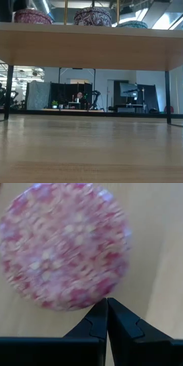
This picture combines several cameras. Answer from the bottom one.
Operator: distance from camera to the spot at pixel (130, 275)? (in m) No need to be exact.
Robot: approximately 0.26 metres
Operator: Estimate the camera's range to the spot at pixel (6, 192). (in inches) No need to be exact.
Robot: approximately 10 inches
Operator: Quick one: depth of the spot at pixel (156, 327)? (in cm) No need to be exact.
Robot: approximately 27 centimetres
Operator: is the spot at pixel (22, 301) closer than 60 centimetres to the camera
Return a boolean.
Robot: true
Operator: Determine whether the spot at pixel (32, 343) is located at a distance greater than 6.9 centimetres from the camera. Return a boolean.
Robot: false
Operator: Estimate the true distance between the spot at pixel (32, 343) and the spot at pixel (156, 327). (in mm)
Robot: approximately 271 millimetres
